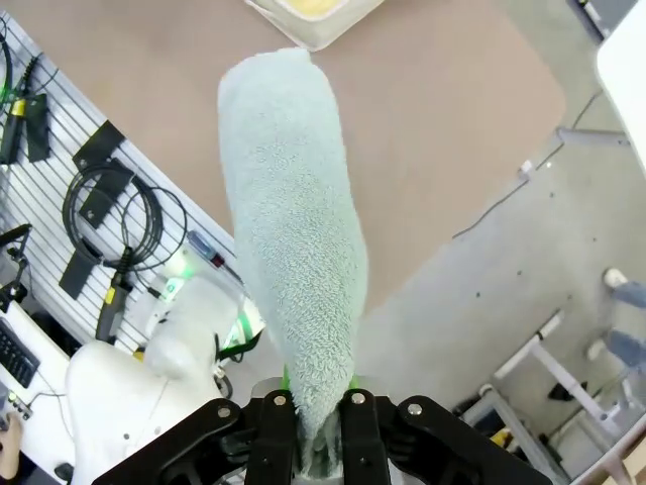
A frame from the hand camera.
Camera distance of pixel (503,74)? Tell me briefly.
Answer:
The depth is 50.8 centimeters.
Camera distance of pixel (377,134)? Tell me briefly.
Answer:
The depth is 52.9 centimeters.
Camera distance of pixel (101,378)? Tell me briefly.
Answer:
The depth is 36.4 centimeters.
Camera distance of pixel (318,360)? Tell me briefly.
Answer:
The depth is 10.8 centimeters.
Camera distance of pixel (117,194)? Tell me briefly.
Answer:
The depth is 64.8 centimeters.
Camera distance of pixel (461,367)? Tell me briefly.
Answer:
The depth is 176.9 centimeters.
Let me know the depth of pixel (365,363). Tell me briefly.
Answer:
Maybe 170.8 centimeters.
